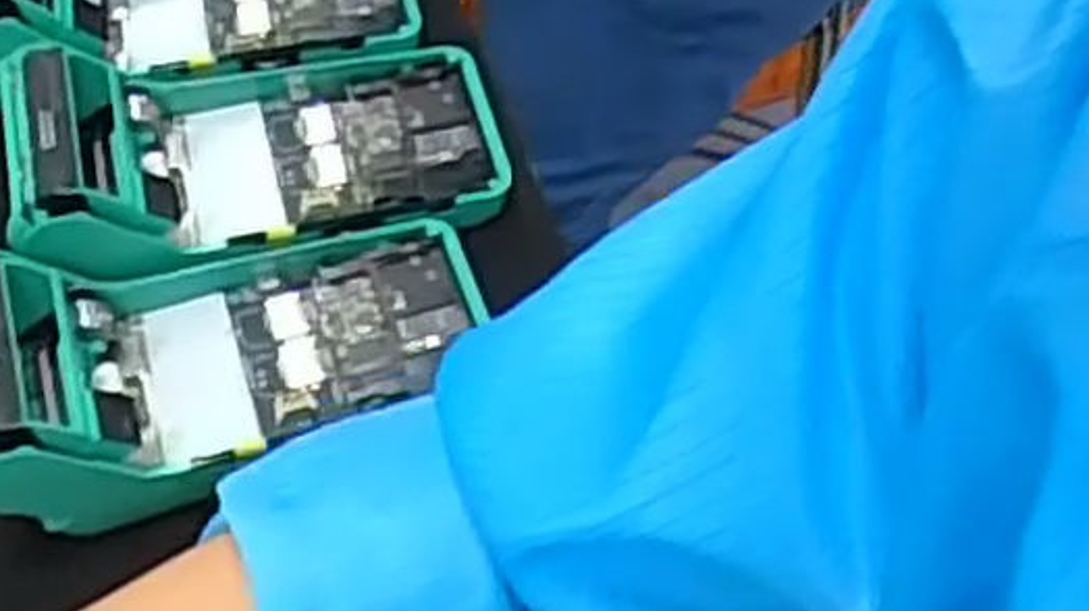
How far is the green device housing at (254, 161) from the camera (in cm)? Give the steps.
Endpoints: (6, 161), (511, 164)
Actual size: about 18.4 cm
Apparent size = sqrt((511 - 6)^2 + (164 - 161)^2) = 505 px
Focal length: about 1460 px
Depth = focal length * actual size / apparent size = 1460 * 18.4 / 505 = 53.2 cm
